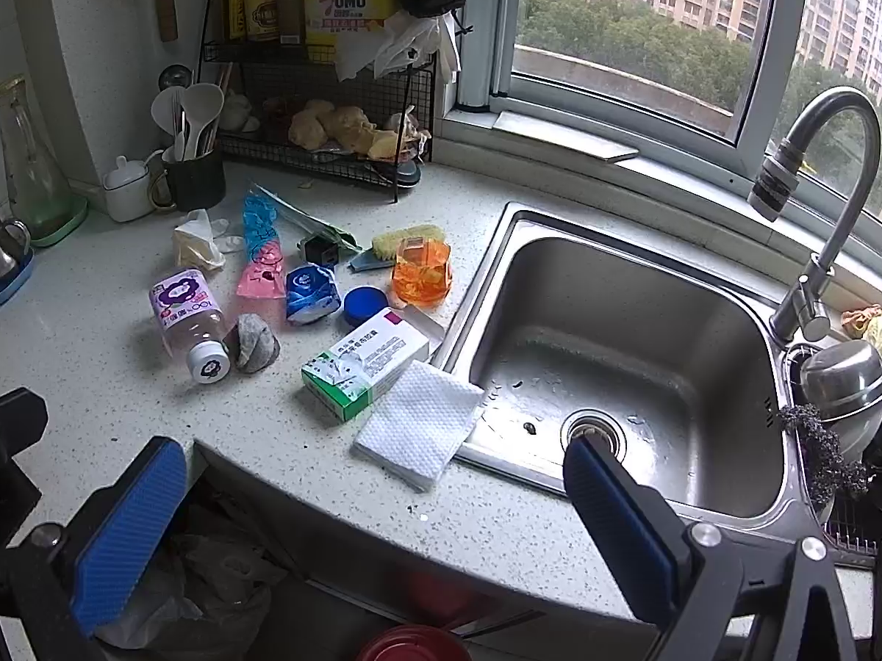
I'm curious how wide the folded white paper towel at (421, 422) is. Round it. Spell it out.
Eight centimetres
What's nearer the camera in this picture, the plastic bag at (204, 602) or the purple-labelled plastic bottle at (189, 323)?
The purple-labelled plastic bottle
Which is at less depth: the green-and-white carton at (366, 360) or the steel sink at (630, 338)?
The green-and-white carton
